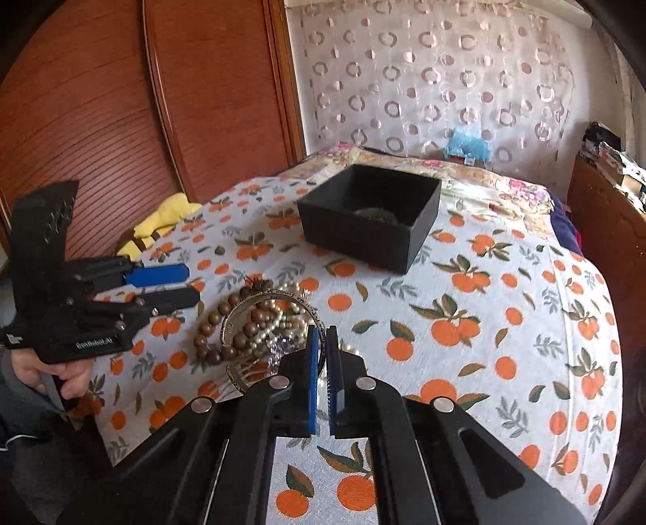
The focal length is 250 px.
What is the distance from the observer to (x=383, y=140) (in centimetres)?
187.5

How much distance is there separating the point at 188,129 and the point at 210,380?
962mm

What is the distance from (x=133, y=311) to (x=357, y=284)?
0.636 feet

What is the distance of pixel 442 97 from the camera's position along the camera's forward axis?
54.61 inches

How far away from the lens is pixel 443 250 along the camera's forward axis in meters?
0.26

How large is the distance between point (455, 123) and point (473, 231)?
185.0 centimetres

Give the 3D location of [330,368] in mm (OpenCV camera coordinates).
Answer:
(4, 36, 89)

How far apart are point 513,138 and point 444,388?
2069mm

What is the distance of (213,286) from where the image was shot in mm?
264

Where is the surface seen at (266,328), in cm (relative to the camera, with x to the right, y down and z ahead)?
(-4.6, 4.7, 20.1)

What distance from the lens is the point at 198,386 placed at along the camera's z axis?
0.18m

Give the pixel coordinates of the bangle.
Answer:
(271, 323)

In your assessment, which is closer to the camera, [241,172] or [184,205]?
[184,205]

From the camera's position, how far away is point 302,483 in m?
0.12

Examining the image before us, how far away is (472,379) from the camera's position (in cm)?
15.0

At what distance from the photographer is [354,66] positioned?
1.50m

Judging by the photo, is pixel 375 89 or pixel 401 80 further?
pixel 375 89
